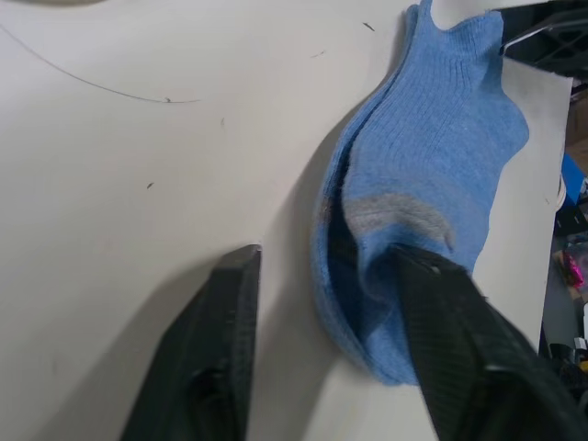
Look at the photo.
I'm trying to figure out if the spot at (399, 323) or the spot at (231, 89) is closer to the camera. Which?
It looks like the spot at (399, 323) is nearer.

distance from camera to the spot at (356, 93) (mm)? Roughly is fine.
That's 154 millimeters.

Taking depth into account, what's the distance between the spot at (503, 35) and the spot at (231, 89) (mm)? Roughly is fine.
roughly 172 millimeters

Need depth of the spot at (503, 35) from the camera. (Unit: mm) Roughly is fine.
It's about 202 millimeters away.

please estimate depth for the spot at (393, 399)
(Unit: mm) Roughly is fine.
Looks like 112 millimeters.

in the picture how much farther away the spot at (415, 108) is than the spot at (38, 78)
(Unit: mm) Roughly is fine.
The spot at (415, 108) sits 60 millimeters further back.

What's the distance between the spot at (399, 323) and the spot at (393, 399) (mm)? Roughly is fine.
I'd say 31 millimeters.

